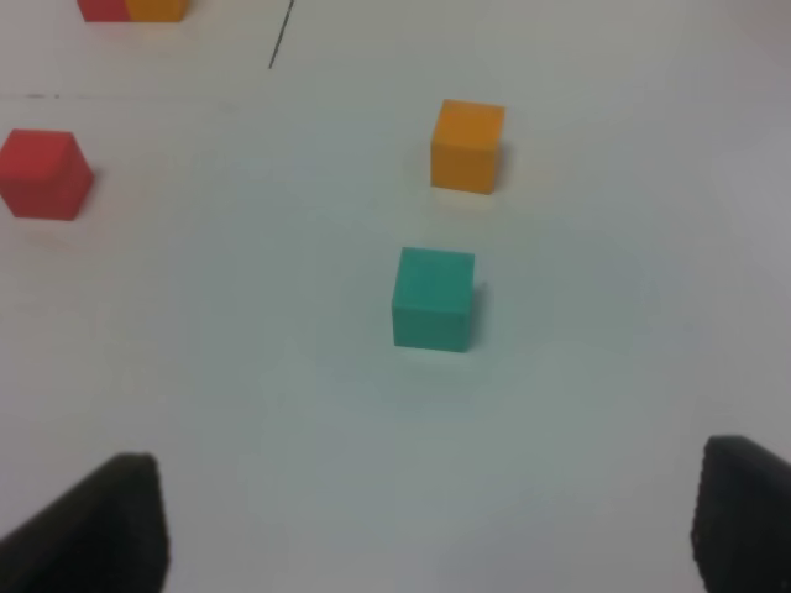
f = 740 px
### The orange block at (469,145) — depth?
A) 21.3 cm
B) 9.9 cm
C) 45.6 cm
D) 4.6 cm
C

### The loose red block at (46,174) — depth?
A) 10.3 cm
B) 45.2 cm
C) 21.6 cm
B

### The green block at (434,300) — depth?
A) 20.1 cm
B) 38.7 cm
B

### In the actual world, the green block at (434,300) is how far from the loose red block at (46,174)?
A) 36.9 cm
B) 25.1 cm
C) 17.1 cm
B

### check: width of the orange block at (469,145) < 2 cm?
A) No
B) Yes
A

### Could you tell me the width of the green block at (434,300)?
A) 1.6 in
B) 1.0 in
A

